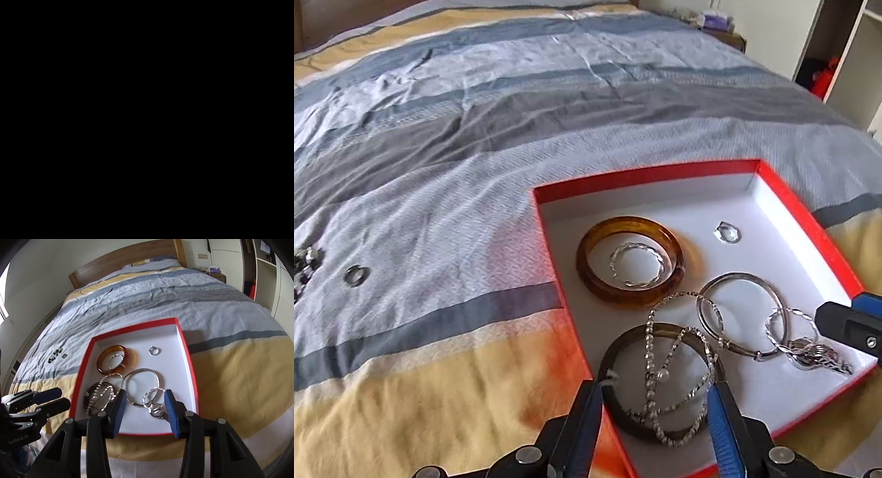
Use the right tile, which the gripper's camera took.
- Could you estimate how far point x=742, y=133 is from the camera?
- 0.390 metres
- Does the camera see point x=366, y=215 from a shorter distance than point x=411, y=325? Return a boolean.
- false
- How far is point x=513, y=475 from me, looking through this camera?
- 0.062 metres
- Would you say point x=819, y=177 sits under 0.2 metres away from the camera? Return a boolean.
- false
- Is point x=729, y=49 more distant from the camera than 1 metre? Return a boolean.
- false
- Point x=404, y=338 — depth?
- 0.202 metres
